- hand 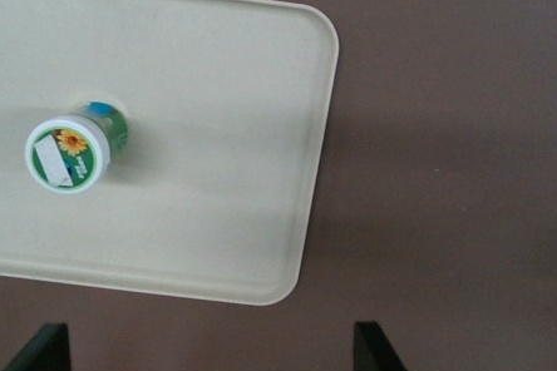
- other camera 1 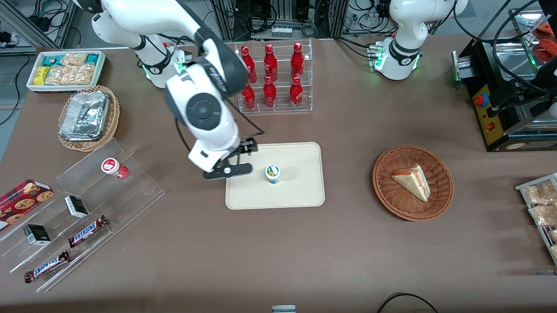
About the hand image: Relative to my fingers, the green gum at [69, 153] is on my left.
